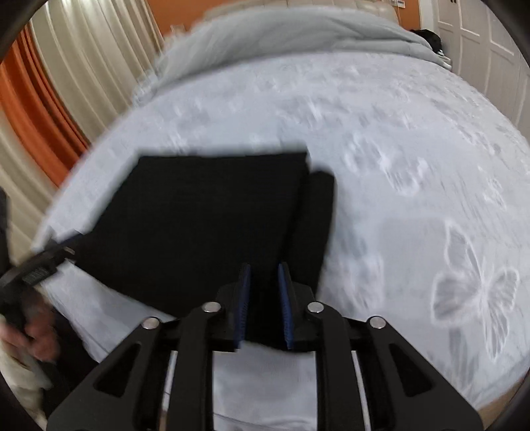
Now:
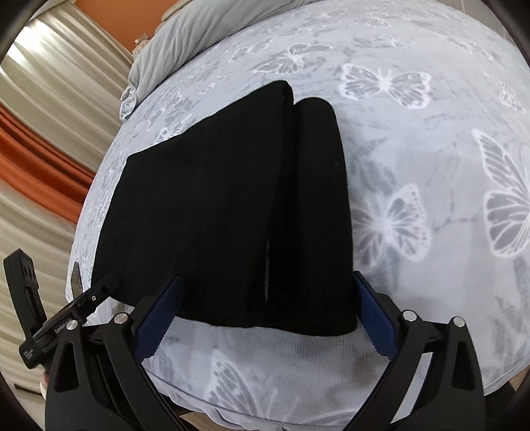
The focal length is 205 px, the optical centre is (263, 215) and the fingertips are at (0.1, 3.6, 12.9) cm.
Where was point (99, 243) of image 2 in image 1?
[85, 224]
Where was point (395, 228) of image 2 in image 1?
[356, 286]
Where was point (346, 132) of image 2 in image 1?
[340, 201]
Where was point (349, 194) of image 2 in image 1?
[326, 249]
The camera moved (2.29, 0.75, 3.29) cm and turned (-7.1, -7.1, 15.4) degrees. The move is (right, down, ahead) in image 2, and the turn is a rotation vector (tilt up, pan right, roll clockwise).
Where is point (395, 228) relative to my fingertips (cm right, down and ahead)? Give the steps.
In image 1: (356, 286)
Lens distortion: too large to triangulate
Estimated depth ≈ 11.0 cm
Right of the camera ≈ 8.4 cm
Down from the camera ≈ 0.8 cm
Offset = (right, down, depth) - fingertips = (8.4, 0.8, 11.0) - (0.1, 3.6, 12.9) = (8.3, -2.8, -1.9) cm
Would the fingertips close on that exact spot? no
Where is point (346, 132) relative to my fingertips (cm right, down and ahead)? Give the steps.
In image 1: (340, 201)
Lens distortion: too large to triangulate
Estimated depth ≈ 15.6 cm
Right of the camera ≈ 7.2 cm
Down from the camera ≈ -7.2 cm
Offset = (right, down, depth) - fingertips = (7.2, -7.2, 15.6) - (0.1, 3.6, 12.9) = (7.1, -10.8, 2.7) cm
Would the fingertips close on that exact spot? no
